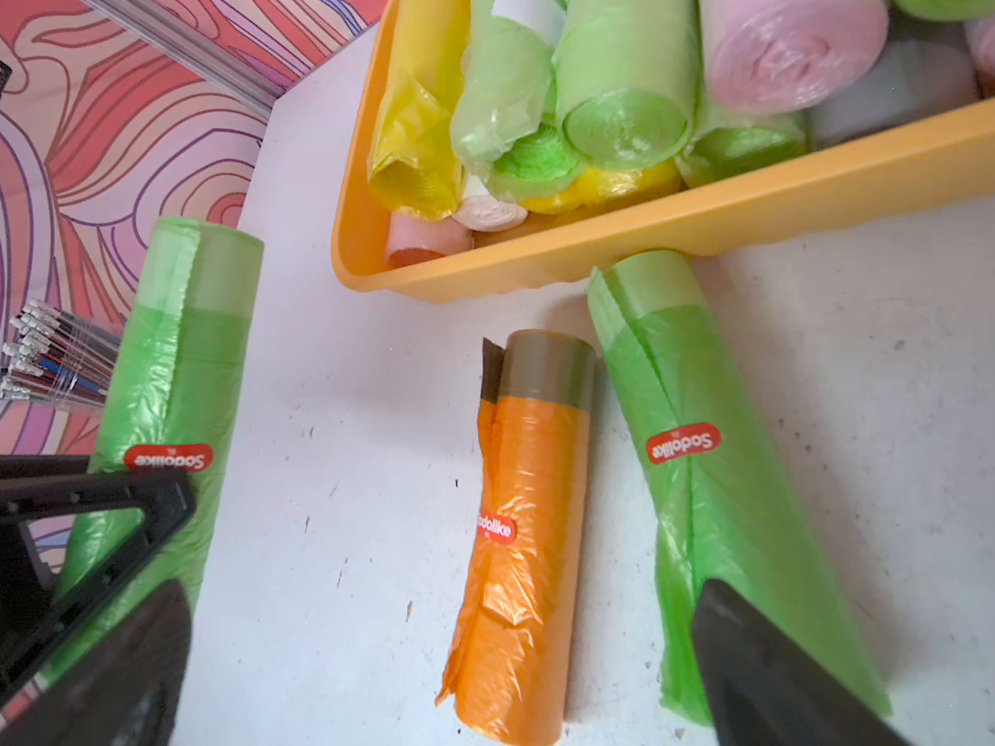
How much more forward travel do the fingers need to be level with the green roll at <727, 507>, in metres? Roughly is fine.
0.06 metres from the fingertips.
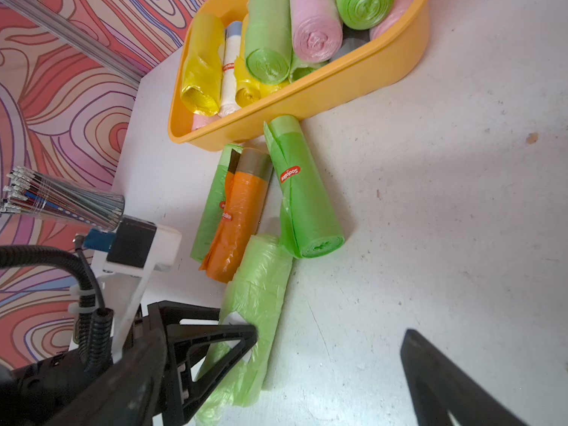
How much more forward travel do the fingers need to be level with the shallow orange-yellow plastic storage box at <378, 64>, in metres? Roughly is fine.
0.18 metres from the fingertips.
